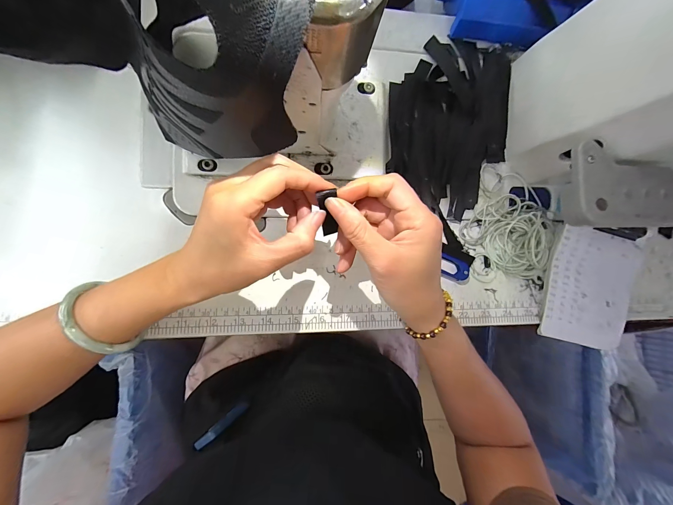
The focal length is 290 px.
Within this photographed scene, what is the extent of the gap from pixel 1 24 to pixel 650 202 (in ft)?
1.797

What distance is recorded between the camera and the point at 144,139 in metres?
0.276

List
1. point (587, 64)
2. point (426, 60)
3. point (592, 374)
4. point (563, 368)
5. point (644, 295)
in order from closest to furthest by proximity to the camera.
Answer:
point (587, 64) → point (426, 60) → point (644, 295) → point (592, 374) → point (563, 368)

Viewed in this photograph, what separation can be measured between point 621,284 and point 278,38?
1.412 ft

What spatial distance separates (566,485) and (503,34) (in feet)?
2.388

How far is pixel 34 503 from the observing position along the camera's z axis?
0.381m

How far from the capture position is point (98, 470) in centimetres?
44.3

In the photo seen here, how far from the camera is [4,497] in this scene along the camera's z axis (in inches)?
7.42

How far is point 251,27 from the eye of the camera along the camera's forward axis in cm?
11.3

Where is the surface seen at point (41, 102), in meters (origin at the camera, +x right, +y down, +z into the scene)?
(-0.277, -0.140, 0.268)

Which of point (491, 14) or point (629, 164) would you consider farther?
point (491, 14)

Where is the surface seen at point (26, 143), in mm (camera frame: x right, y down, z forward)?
(-286, -100, 263)

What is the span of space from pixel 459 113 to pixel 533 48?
9.0cm

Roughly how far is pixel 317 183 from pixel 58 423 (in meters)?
0.553

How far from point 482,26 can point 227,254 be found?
35.5 cm

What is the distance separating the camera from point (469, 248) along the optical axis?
1.048 feet

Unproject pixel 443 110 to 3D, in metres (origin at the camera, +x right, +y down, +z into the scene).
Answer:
(0.114, -0.152, 0.306)

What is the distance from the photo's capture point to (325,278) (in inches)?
11.55

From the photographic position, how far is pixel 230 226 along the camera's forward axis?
17.5cm

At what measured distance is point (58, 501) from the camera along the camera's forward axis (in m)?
0.399

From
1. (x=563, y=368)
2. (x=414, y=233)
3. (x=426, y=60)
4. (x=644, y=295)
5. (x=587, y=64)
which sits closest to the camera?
(x=414, y=233)

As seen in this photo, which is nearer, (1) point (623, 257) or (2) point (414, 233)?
(2) point (414, 233)

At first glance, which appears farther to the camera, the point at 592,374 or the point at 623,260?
the point at 592,374
